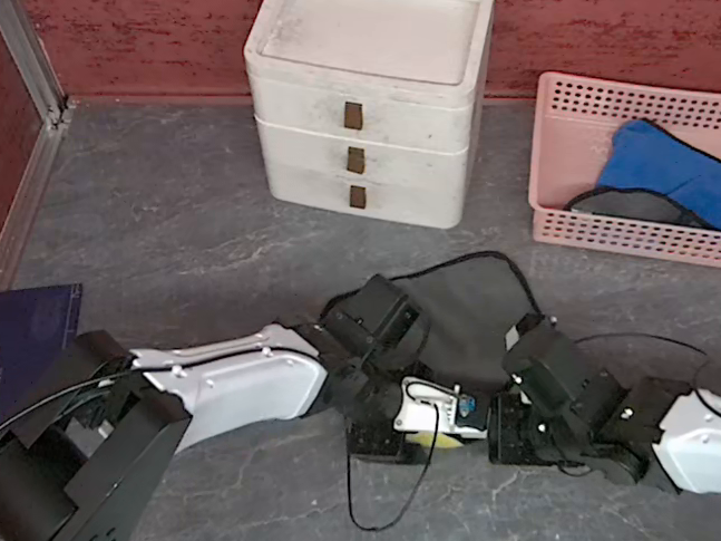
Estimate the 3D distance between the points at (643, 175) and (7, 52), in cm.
92.3
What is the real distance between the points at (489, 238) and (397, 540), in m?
0.402
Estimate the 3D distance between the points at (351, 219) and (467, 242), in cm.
15.9
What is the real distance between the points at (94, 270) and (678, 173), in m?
0.812
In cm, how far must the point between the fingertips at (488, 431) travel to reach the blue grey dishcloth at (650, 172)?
46.3
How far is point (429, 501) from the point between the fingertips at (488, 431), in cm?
9.7
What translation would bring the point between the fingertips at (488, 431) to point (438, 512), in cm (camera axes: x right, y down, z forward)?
-5.6, 7.7, -2.7
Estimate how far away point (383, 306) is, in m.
0.739
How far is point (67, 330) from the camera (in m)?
0.979
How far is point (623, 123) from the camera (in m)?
1.195
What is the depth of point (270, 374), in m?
0.596
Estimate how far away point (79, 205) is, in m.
1.117
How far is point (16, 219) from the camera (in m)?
1.154
